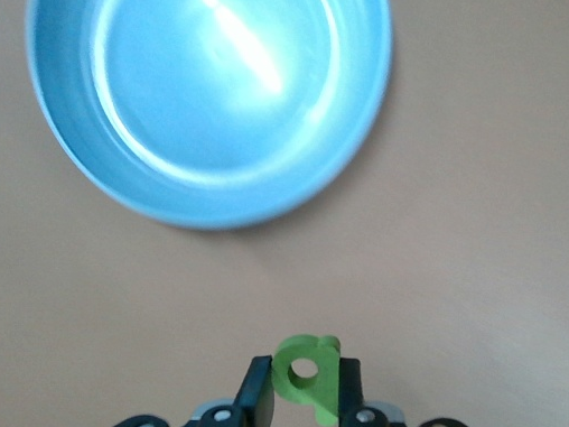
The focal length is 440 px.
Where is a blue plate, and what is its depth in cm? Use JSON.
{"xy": [212, 90], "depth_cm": 25.6}
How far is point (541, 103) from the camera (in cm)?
25.1
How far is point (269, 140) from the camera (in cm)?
25.5
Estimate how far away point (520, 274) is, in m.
0.261
